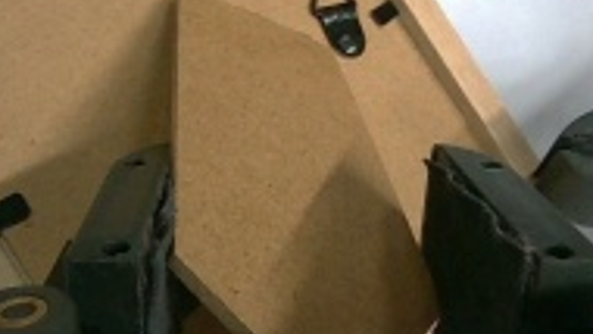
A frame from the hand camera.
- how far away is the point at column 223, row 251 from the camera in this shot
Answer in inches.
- Somewhere near 3.1in.
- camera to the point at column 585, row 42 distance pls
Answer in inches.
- It's 9.3in away.
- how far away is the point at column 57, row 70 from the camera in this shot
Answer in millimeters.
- 117mm, roughly.
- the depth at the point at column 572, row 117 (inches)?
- I'd estimate 8.7in.
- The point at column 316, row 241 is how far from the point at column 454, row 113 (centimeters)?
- 8.2cm or so.
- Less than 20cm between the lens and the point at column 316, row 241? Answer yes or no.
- yes
